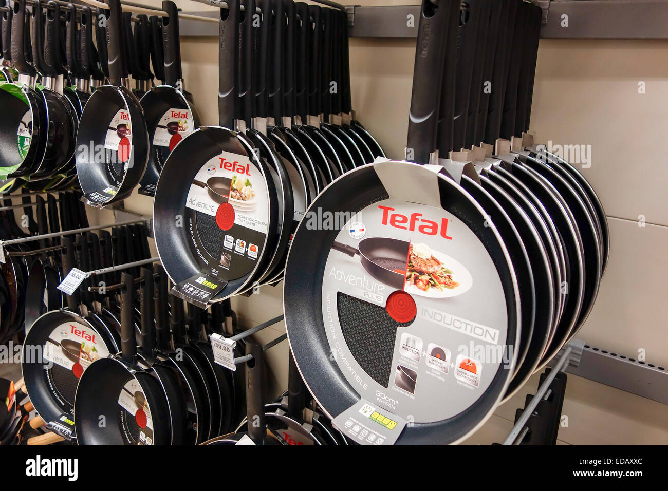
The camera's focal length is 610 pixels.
| the frying pan at (60,371) distance from viewpoint | 1.3 m. |
| true length of the large frying pan at (121,393) | 0.3 m. |
| the large frying pan at (121,393) camera depth | 1.2 m. |
| camera depth of the circular packaging label at (414,309) | 0.7 m. |
